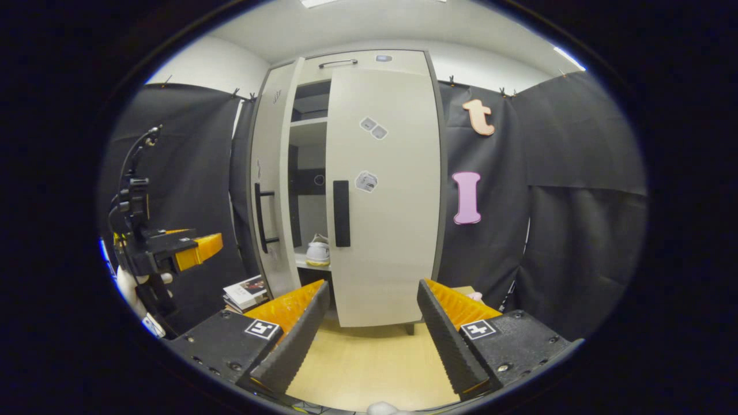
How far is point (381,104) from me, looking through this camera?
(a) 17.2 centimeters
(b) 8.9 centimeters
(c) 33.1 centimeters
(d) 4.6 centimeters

c

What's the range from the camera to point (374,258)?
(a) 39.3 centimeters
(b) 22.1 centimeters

a

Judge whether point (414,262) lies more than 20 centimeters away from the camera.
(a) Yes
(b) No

a

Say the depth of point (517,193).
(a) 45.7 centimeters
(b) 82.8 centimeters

b

